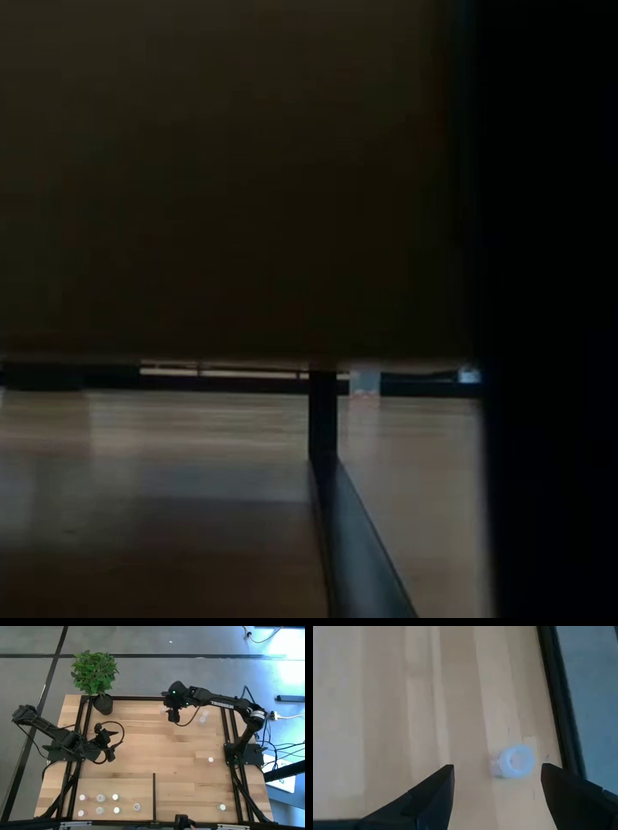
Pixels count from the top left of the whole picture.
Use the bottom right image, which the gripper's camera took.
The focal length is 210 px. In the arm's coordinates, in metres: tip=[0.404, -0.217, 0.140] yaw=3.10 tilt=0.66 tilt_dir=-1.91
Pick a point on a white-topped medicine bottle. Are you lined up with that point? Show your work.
White-topped medicine bottle: pixel (514, 761)
Going straight down, the gripper lands at: (464, 787)
Offset right in the picture ≈ 0.039 m
Offset up in the picture ≈ 0.023 m
Picture right, in the arm's axes = (cos(yaw), sin(yaw)) = (cos(3.10), sin(3.10)) = (-0.999, 0.042)
Picture up, in the arm's axes = (-sin(yaw), cos(yaw)) = (-0.042, -0.999)
Move = offset right × picture right + offset up × picture up = 0.039 × (-0.999, 0.042) + 0.023 × (-0.042, -0.999) = (-0.040, -0.021) m
Goal = tip + move = (0.404, -0.217) + (-0.040, -0.021) = (0.364, -0.238) m
Distance to move = √((-0.040)² + (-0.021)²) = 0.045 m
Lined up (within 0.02 m)? 0.045 ≥ 0.02, so no
